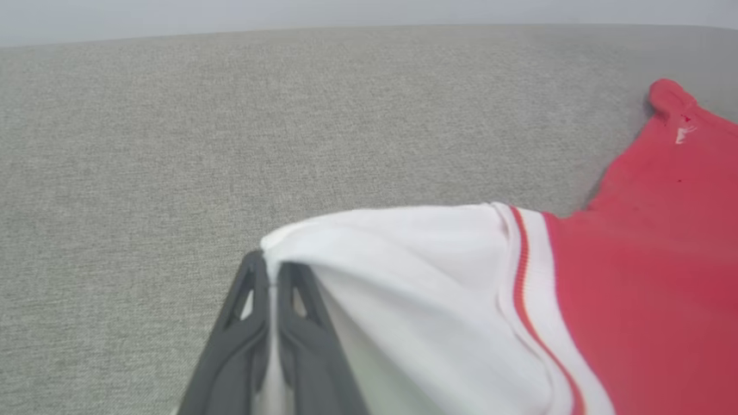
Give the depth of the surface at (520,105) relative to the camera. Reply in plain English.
Somewhere near 32.5 cm.
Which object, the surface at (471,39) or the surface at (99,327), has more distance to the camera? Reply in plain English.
Probably the surface at (471,39).
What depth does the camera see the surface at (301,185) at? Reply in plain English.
About 23.6 cm from the camera.
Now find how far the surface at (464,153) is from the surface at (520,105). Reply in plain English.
That's roughly 7.9 cm.
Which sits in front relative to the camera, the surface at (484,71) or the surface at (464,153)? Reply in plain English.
It looks like the surface at (464,153) is nearer.
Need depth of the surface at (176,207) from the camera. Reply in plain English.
It's about 21.1 cm away.
